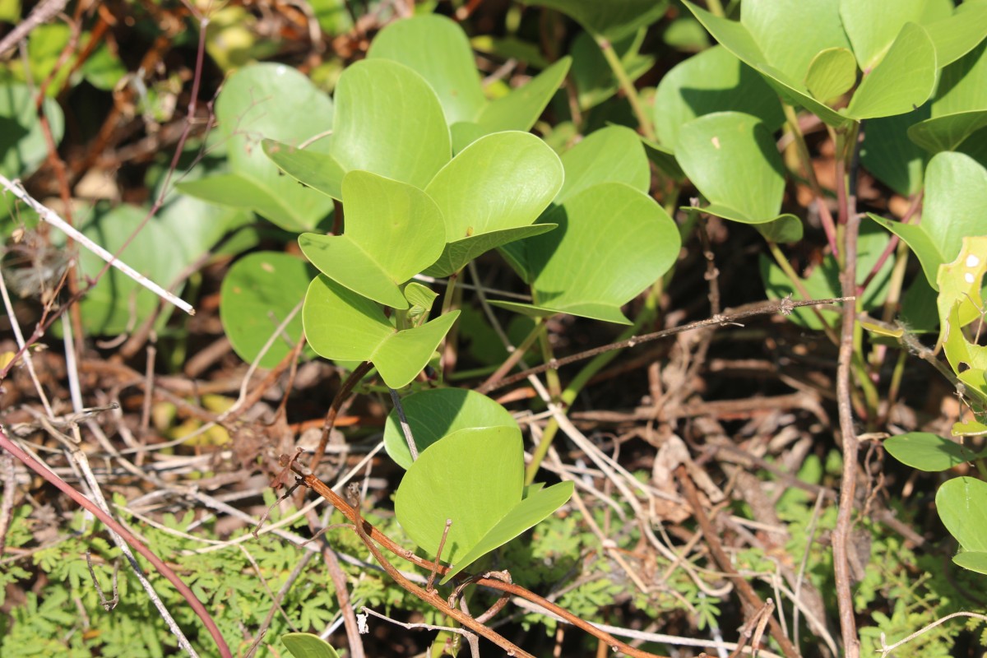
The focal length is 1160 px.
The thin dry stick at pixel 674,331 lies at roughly 46 cm from the camera.
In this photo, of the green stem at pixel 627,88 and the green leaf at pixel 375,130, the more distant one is the green stem.
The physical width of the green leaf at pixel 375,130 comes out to 7 cm.
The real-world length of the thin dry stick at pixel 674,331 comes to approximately 15 cm.
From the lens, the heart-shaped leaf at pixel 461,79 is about 58 cm away.
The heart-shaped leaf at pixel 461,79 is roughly 7 cm across.
